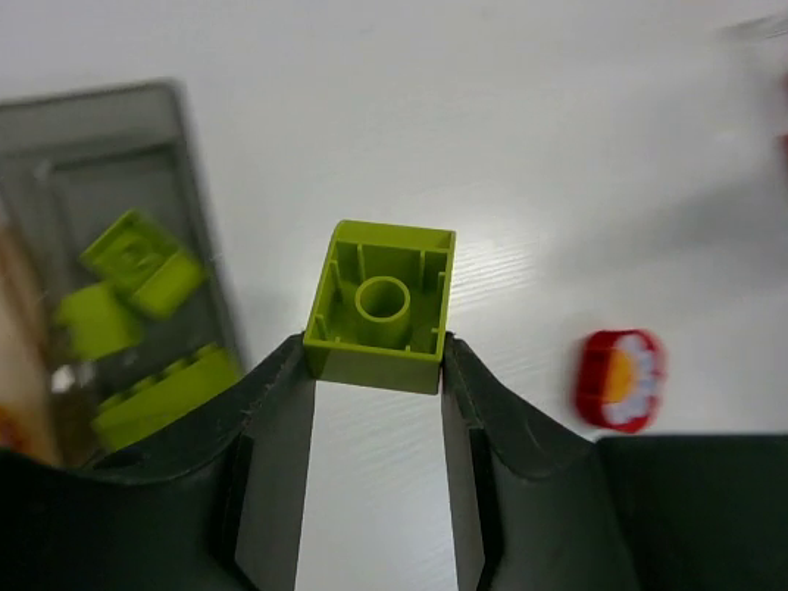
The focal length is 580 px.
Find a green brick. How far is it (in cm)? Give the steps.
Position in the image: (377, 324)
Opposite edges: (368, 386), (387, 225)
Span in the image = √((387 - 368)² + (386 - 225)²) = 162 px
Physical span ≈ 4.3 cm
Depth = focal length · physical span / span in the image = 580 · 4.3 / 162 = 15.4 cm
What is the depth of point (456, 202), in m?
0.356
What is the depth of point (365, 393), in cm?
32.8
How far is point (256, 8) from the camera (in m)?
0.331
